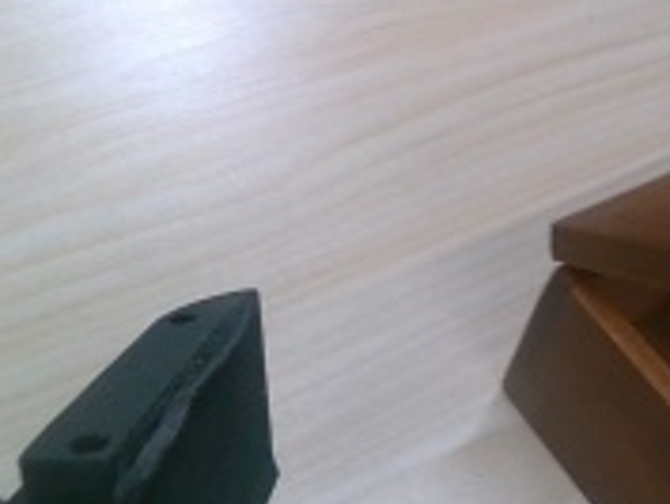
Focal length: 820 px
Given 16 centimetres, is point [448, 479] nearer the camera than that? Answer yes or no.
No.
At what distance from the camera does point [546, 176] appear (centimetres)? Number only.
27.5
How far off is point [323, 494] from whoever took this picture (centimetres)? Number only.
20.0
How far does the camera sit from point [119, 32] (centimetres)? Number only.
30.2
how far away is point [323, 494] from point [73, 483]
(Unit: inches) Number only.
5.6
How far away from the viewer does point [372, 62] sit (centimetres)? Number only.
30.5
